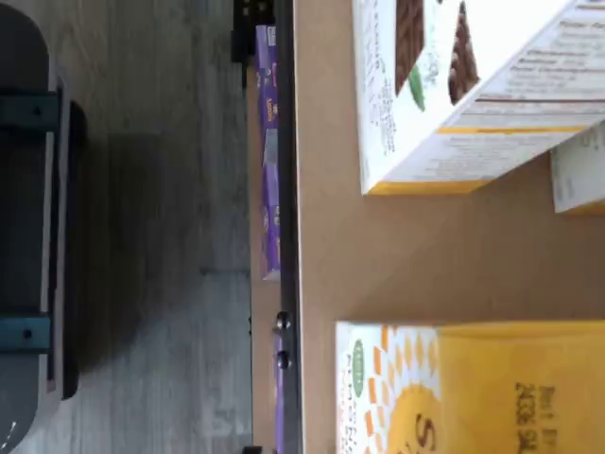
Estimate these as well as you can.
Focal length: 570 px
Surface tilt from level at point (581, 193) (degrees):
90 deg
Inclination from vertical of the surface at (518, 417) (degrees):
89 deg
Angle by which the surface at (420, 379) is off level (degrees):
87 deg
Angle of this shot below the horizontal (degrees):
79 deg
